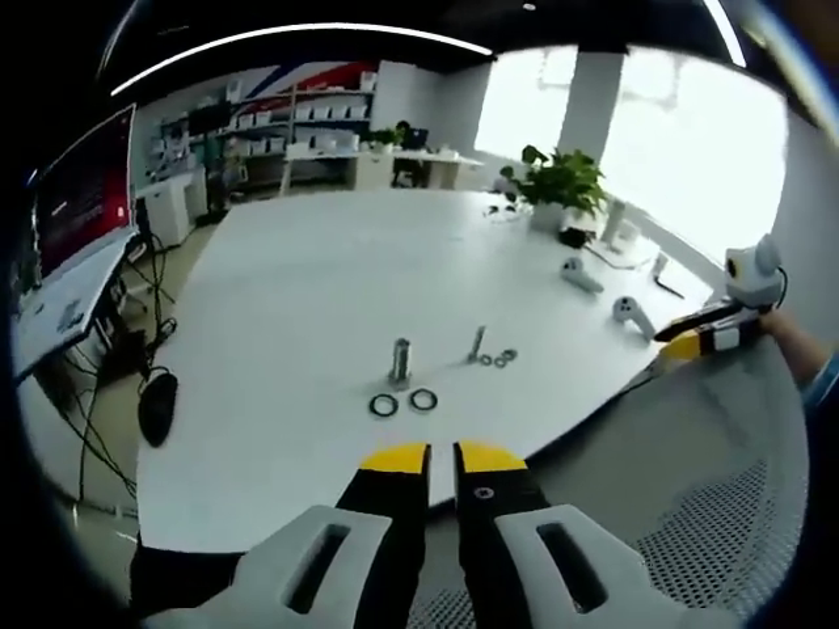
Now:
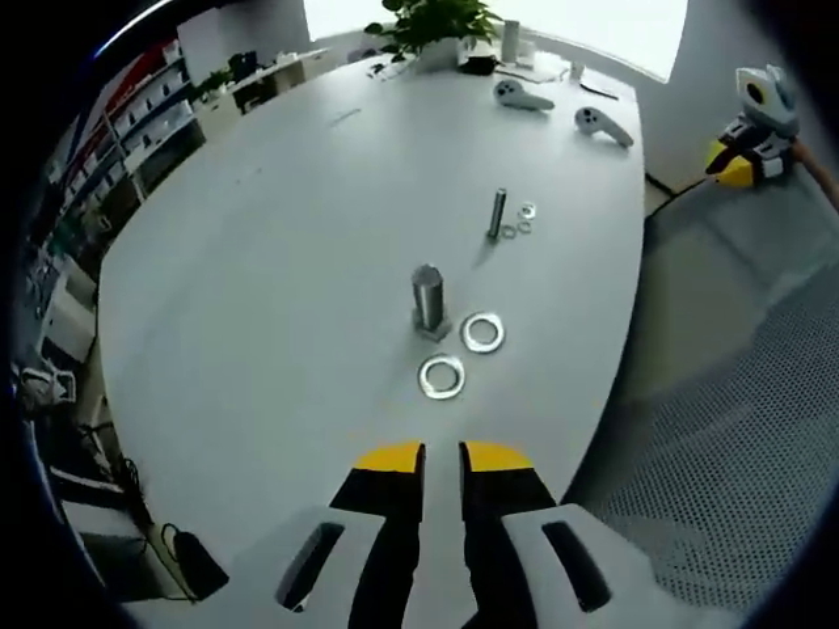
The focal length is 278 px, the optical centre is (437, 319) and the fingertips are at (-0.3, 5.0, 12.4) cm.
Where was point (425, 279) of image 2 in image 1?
[400, 342]
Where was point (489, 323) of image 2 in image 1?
[433, 396]
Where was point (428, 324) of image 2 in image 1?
[395, 377]
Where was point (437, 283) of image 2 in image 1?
[405, 348]
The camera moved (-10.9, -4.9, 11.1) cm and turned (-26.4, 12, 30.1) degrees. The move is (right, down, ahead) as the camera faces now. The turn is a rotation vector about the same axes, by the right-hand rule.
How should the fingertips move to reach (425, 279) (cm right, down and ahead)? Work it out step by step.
Same point in image 1: (400, 342)
Lens distortion: small
Without the rotation = (400, 342) rotated by (26.4, -12, -30.1) degrees = (319, 247)
Parallax in x = 319 - 425 = -106 px
Pixels from centre = 319 - 437 = -118 px
Depth = (focal length * move right - pixels from centre * move ahead) / parallax = (278 * (-10.9) - (-118) * 11.1) / (-106) = (-3030.2 - (-1309.8)) / (-106) = -1720.4 / (-106) = 16.2 cm
Right of the camera = (x - centre x) * depth / focal length = (425 - 437) * 16.2 / 278 = -0.7 cm
Down from the camera = (y - centre y) * depth / focal length = (279 - 319) * 16.2 / 278 = -2.3 cm
From the fingertips = (right, down, depth) - fingertips = (-0.7, -2.3, 16.2) - (-0.3, 5.0, 12.4) = (-0.4, -7.3, 3.8) cm
Between the fingers? no
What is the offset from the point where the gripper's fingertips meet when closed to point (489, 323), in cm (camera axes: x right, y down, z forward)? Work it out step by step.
Same point in image 1: (433, 396)
Lens distortion: small
Without the rotation = (433, 396) rotated by (26.4, -12, -30.1) degrees = (382, 278)
Parallax in x = 382 - 489 = -107 px
Pixels from centre = 382 - 437 = -55 px
Depth = (focal length * move right - pixels from centre * move ahead) / parallax = (278 * (-10.9) - (-55) * 11.1) / (-107) = (-3030.2 - (-610.5)) / (-107) = -2419.7 / (-107) = 22.6 cm
Right of the camera = (x - centre x) * depth / focal length = (489 - 437) * 22.6 / 278 = 4.2 cm
Down from the camera = (y - centre y) * depth / focal length = (323 - 319) * 22.6 / 278 = 0.3 cm
From the fingertips = (right, down, depth) - fingertips = (4.2, 0.3, 22.6) - (-0.3, 5.0, 12.4) = (4.5, -4.7, 10.2) cm
Between the fingers? no
